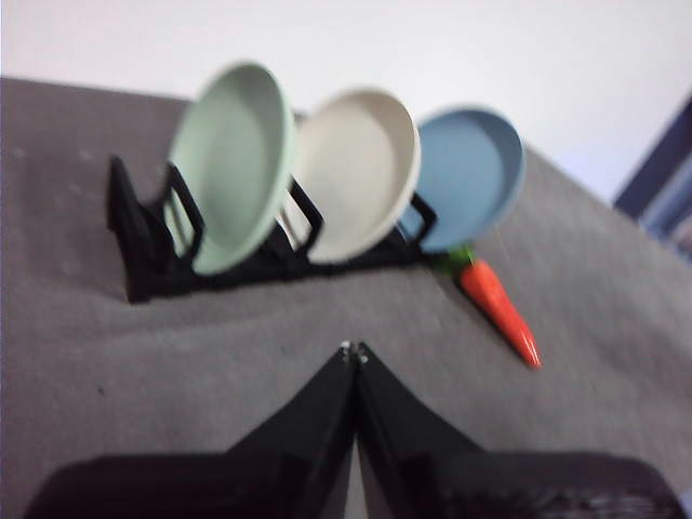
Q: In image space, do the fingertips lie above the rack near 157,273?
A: no
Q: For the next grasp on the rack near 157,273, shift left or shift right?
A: left
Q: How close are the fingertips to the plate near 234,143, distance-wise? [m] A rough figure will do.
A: 0.38 m
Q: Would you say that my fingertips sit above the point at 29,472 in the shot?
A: yes
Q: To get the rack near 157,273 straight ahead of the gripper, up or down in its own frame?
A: down
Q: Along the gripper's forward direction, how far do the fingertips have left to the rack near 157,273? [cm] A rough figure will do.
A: 29 cm
